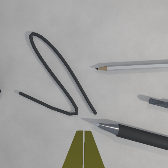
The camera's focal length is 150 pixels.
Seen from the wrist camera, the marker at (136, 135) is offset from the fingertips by 0.070 metres right.
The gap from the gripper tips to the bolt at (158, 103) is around 0.134 metres.
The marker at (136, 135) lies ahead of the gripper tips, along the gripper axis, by 0.066 metres.
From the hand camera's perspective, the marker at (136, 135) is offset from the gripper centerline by 0.062 metres down.
